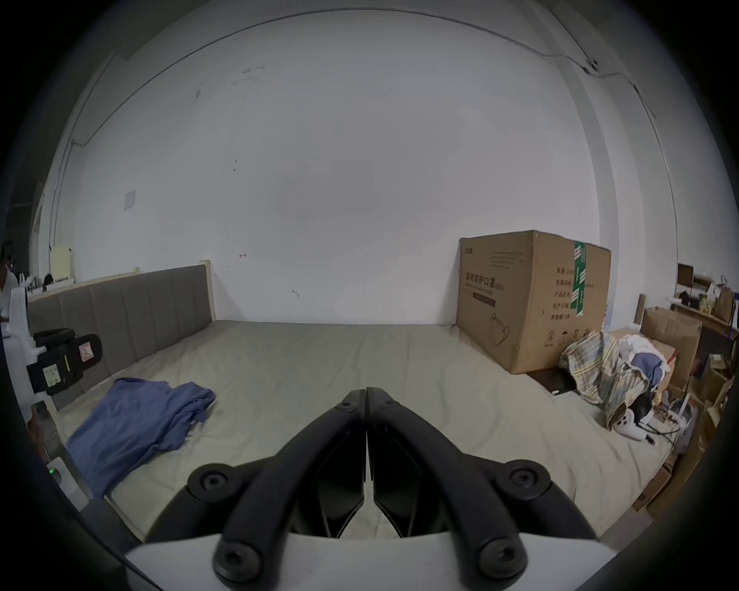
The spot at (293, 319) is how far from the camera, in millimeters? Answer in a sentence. From the lens, the spot at (293, 319) is about 1216 mm away.
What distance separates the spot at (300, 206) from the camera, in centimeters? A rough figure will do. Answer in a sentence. From where the picture was taken, the spot at (300, 206) is about 109 cm away.
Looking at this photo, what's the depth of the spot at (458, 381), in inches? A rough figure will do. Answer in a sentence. The z-distance from the camera to the spot at (458, 381) is 25 in.
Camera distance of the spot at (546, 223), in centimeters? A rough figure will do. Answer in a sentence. Measured from the camera, the spot at (546, 223) is 110 cm away.
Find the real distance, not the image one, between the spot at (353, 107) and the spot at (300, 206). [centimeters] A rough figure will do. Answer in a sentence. distance from the spot at (353, 107) to the spot at (300, 206) is roughly 69 cm
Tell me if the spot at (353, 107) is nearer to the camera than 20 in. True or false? False
